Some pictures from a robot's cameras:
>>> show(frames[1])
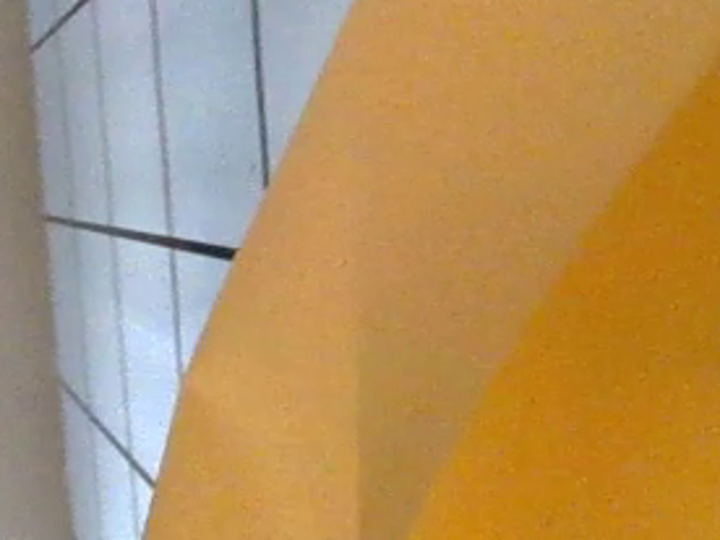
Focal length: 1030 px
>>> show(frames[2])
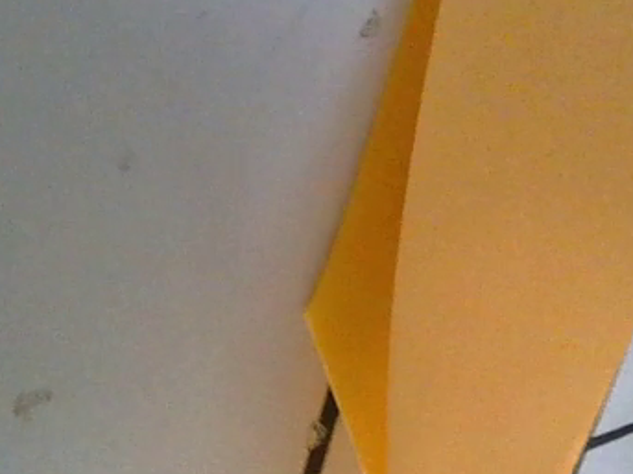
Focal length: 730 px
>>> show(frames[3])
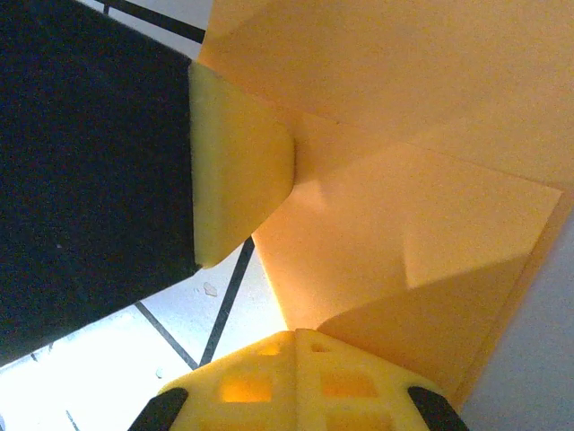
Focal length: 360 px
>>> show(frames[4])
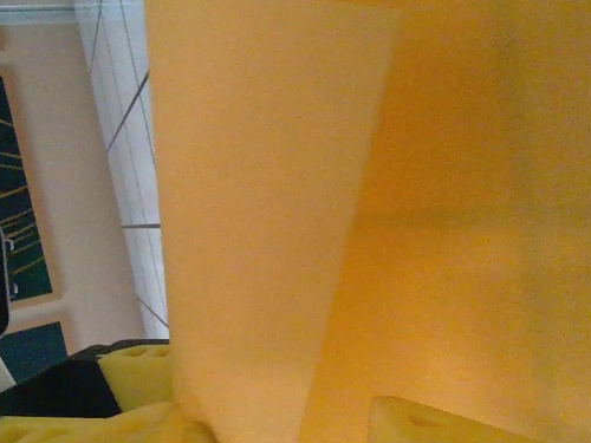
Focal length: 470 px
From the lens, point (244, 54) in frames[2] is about 7.0 cm away.
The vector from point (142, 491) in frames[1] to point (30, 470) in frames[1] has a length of 28.4 cm.
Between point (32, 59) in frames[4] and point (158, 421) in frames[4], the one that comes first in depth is point (158, 421) in frames[4].
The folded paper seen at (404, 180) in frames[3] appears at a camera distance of 7.6 cm.
